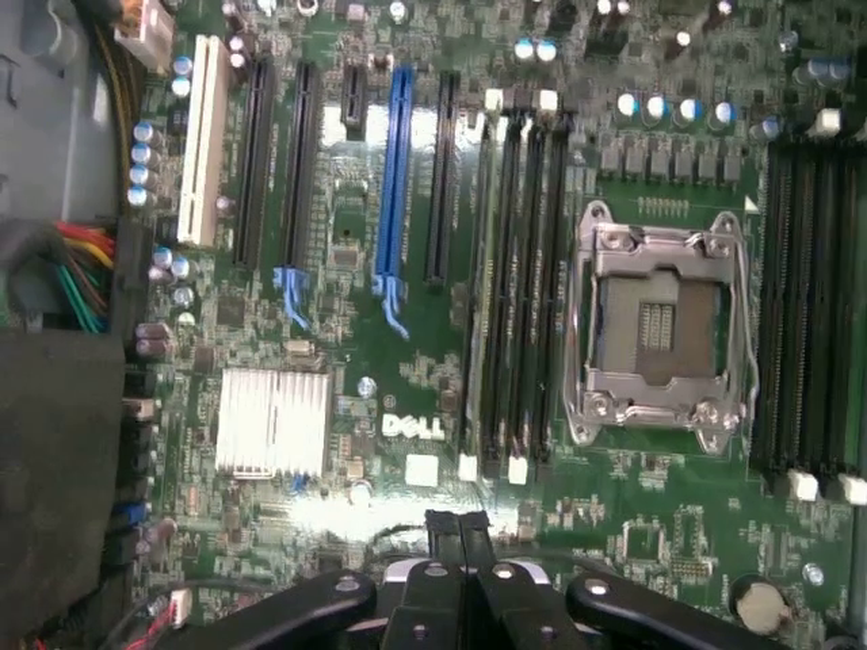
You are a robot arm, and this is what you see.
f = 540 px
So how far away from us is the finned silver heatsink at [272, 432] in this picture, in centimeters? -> 22.3 centimeters
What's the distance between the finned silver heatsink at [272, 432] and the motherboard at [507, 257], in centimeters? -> 12.3 centimeters
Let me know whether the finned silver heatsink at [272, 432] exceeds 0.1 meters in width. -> no
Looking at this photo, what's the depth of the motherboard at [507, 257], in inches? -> 9.0 inches
